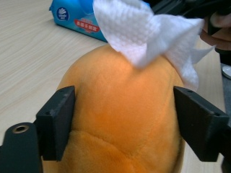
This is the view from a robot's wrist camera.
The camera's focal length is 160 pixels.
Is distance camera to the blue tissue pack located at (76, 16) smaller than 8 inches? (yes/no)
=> no
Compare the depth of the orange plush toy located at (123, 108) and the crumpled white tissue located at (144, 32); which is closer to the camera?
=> the orange plush toy
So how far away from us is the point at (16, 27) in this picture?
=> about 13.1 inches
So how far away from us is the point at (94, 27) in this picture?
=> about 12.5 inches
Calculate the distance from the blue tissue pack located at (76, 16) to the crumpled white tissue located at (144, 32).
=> about 10.3 inches
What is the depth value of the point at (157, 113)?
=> about 3.2 inches
